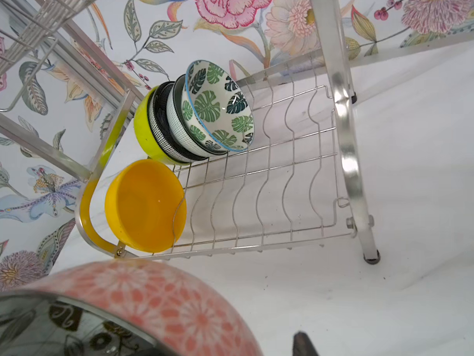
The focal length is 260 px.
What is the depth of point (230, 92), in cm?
39.4
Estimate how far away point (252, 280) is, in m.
0.333
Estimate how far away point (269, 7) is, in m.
0.436
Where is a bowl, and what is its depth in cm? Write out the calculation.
Position in the image: (146, 203)
Edges: (117, 237), (177, 178)
Apparent size = √((177 − 117)² + (237 − 178)²) = 84 px
Real size ≈ 11.2 cm
Depth = focal length × real size / apparent size = 260 × 11.2 / 84 = 34.7 cm
